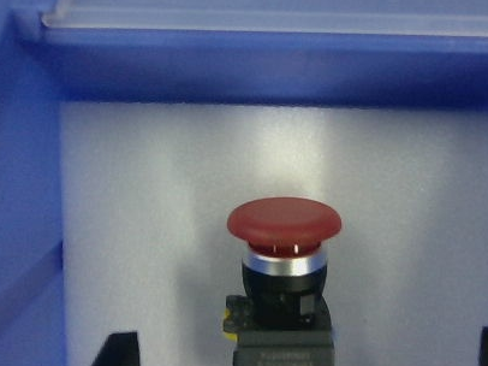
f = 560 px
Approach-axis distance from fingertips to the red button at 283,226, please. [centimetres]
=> 2cm
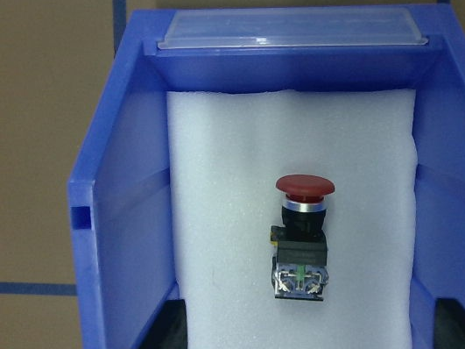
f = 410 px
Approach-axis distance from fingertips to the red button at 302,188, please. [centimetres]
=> 10cm
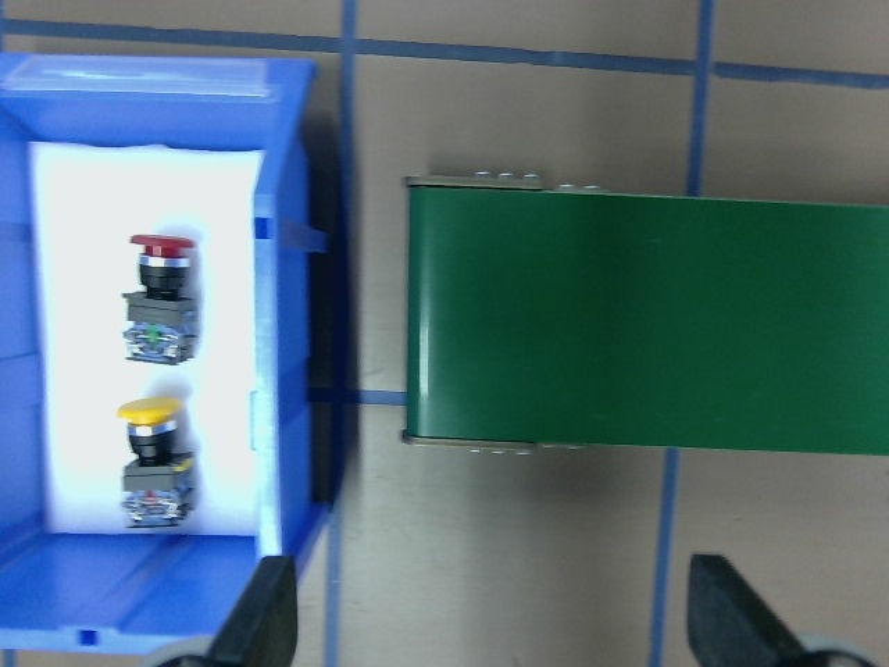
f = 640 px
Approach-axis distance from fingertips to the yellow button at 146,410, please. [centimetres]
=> 24cm
